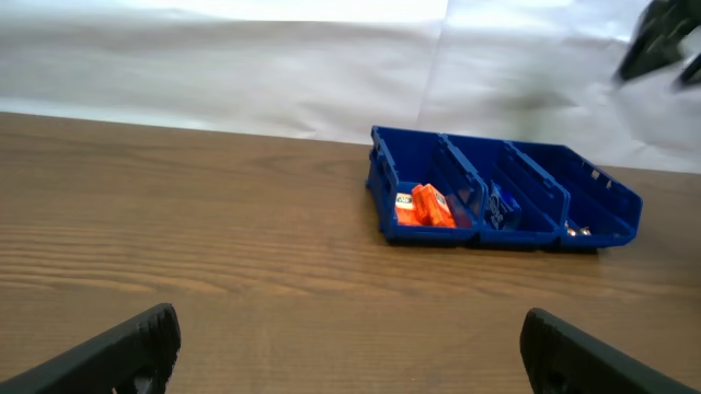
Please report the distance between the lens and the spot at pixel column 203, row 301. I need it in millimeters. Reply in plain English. Seen from the camera, the spot at pixel column 203, row 301 lies at a depth of 299 millimeters.
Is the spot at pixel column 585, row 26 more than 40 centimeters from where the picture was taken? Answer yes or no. Yes.
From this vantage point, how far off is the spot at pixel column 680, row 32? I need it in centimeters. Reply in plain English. From the viewpoint of this photo, the spot at pixel column 680, row 32 is 31.7 centimeters away.
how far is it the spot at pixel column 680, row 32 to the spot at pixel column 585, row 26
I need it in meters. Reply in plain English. Straight-line distance, the spot at pixel column 680, row 32 to the spot at pixel column 585, row 26: 0.269 meters.
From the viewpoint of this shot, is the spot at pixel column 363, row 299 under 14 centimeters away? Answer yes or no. No.
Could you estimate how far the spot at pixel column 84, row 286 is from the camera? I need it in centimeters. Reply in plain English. The z-distance from the camera to the spot at pixel column 84, row 286 is 29.5 centimeters.
